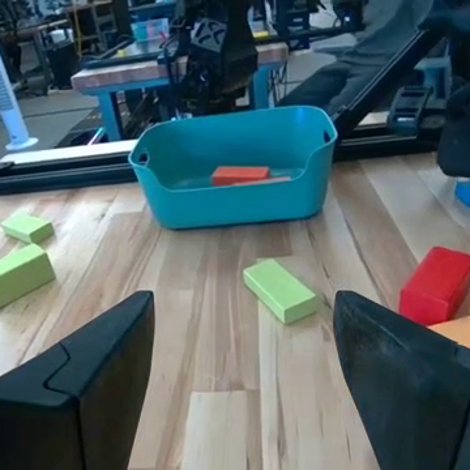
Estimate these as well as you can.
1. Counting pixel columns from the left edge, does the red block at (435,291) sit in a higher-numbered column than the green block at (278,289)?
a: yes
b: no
a: yes
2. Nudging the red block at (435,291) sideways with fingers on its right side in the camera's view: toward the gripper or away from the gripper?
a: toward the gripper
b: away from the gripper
a: toward the gripper
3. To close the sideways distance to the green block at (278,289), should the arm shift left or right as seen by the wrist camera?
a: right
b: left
a: right
